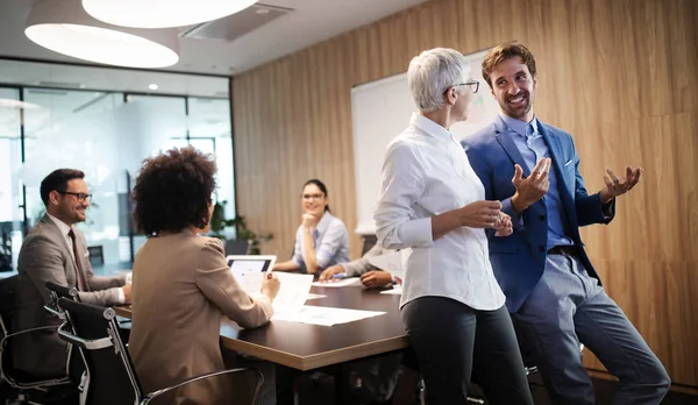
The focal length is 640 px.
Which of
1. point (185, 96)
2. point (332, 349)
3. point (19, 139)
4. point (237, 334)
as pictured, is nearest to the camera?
point (332, 349)

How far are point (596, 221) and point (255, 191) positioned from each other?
6.40 metres

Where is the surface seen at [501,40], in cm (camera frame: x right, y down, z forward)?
(125, -132, 521)

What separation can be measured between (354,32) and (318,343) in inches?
203

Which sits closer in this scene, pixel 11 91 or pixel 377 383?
pixel 377 383

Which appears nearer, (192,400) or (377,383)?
(192,400)

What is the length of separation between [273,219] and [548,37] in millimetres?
4367

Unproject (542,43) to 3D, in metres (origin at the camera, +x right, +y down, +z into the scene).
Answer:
(1.49, -1.22, 4.91)

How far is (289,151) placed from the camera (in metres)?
7.85

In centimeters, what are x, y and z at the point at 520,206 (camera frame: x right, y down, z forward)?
(60, 1, 224)

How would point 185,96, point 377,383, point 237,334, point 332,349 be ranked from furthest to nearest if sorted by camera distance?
point 185,96
point 377,383
point 237,334
point 332,349

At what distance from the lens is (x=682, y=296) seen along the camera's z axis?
4199 millimetres

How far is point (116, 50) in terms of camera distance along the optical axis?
4.03m

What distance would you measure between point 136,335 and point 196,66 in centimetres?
632

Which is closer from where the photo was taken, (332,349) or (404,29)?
(332,349)

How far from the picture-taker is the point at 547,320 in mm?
2283

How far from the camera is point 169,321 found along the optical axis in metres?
2.21

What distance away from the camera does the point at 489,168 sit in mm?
2482

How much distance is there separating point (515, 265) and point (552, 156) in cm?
47

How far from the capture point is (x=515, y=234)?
2.40 m

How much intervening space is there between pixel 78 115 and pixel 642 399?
696 cm

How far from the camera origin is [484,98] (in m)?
5.35

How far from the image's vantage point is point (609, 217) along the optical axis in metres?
2.56
